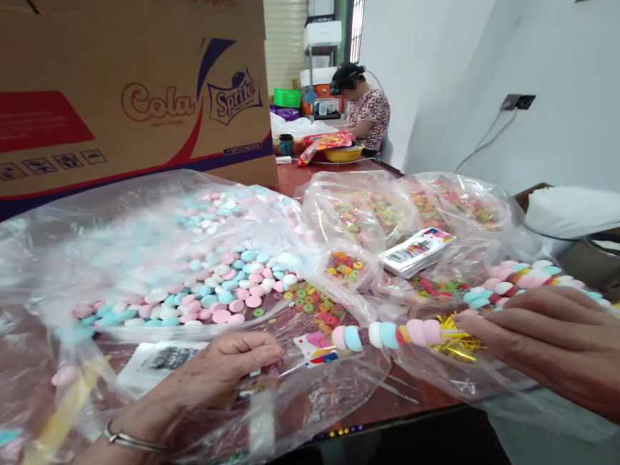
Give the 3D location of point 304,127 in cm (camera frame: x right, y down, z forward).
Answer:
(-3.7, -95.0, 159.2)

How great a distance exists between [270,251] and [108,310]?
10.70 inches

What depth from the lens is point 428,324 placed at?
7.19 inches

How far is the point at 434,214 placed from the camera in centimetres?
52.6

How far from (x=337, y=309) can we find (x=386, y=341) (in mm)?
165

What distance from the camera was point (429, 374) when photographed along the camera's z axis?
0.258 meters

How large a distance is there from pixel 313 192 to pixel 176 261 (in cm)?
30.9

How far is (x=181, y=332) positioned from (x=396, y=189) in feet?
1.832

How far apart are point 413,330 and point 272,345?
0.137 m

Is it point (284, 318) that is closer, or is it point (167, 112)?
point (284, 318)

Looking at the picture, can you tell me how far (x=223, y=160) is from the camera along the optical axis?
0.662 m

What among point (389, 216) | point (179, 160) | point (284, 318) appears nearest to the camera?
point (284, 318)

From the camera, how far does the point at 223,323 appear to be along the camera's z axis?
0.330 meters

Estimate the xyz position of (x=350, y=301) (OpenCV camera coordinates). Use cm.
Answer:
(6.1, 13.6, 32.6)

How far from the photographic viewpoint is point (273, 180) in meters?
0.849

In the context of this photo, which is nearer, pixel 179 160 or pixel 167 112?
pixel 167 112

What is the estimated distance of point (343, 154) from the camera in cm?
107.2

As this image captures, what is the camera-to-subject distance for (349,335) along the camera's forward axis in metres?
0.204

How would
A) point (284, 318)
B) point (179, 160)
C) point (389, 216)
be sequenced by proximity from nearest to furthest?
point (284, 318)
point (389, 216)
point (179, 160)

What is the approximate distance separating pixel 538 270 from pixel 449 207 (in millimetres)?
214

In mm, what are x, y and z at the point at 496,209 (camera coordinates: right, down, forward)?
(399, -65, 480)

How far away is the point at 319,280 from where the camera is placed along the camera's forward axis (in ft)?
1.174
